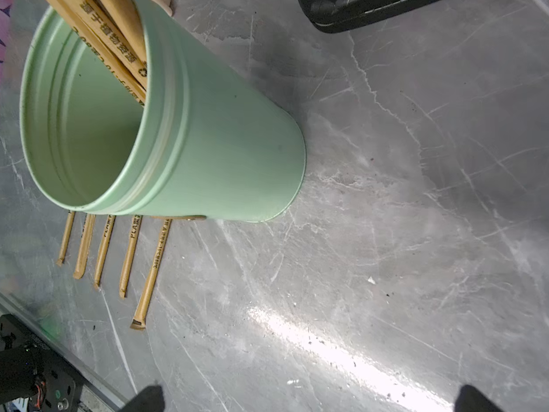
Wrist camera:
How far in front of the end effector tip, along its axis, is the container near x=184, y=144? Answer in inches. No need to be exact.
3
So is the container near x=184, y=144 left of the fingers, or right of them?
left
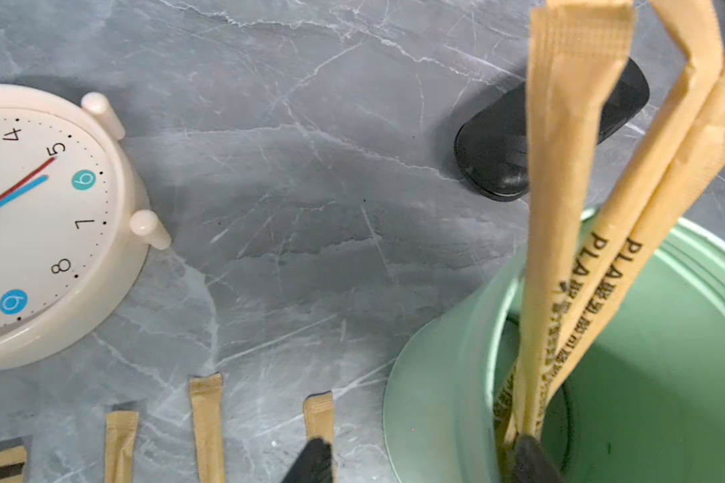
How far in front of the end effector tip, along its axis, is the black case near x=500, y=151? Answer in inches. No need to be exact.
8
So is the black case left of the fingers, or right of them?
right
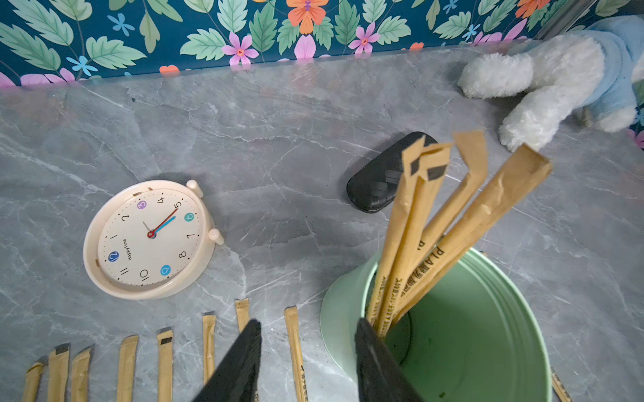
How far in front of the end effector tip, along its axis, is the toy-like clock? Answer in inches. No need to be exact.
6
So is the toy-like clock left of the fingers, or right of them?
left
